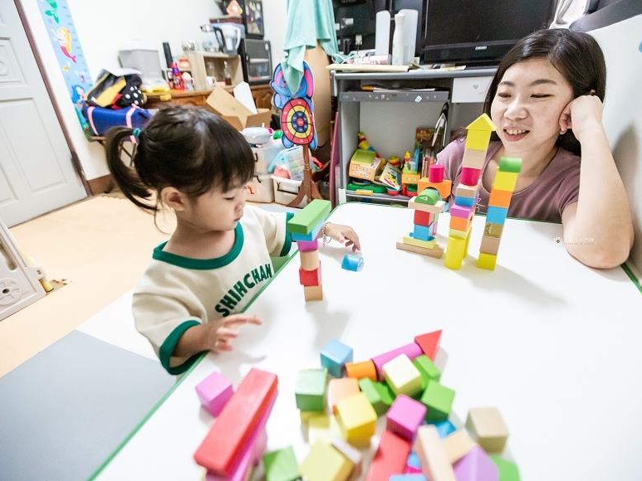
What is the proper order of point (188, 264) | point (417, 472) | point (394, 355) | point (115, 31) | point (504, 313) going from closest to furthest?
point (417, 472) < point (394, 355) < point (504, 313) < point (188, 264) < point (115, 31)

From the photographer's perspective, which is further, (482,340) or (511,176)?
(511,176)

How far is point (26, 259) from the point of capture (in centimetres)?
158

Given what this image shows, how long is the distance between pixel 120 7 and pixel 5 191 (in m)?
1.54

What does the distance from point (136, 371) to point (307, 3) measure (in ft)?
5.98

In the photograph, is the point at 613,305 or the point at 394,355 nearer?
the point at 394,355

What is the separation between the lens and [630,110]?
2.38 ft

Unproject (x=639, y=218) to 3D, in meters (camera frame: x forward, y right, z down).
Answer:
(0.65, 0.60, -0.04)

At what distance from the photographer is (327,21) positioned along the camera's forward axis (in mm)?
1953

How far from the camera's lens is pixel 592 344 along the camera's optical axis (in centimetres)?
45

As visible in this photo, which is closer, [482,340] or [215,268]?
[482,340]

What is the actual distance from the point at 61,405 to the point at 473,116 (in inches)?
84.8

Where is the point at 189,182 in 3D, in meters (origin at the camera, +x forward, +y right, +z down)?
(0.59, -0.22, -0.10)

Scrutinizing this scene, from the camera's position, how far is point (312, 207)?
1.81 feet

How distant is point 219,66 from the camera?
329 cm

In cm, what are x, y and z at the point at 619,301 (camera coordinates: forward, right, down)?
(53, 47, 10)

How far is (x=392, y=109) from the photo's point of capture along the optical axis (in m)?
2.05

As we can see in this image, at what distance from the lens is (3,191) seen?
226 cm

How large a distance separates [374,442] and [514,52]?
0.87m

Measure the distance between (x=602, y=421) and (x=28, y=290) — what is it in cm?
198

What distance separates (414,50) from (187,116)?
5.53 feet

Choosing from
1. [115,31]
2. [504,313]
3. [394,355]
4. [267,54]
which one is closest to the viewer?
[394,355]

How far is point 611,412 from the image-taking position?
0.37 metres
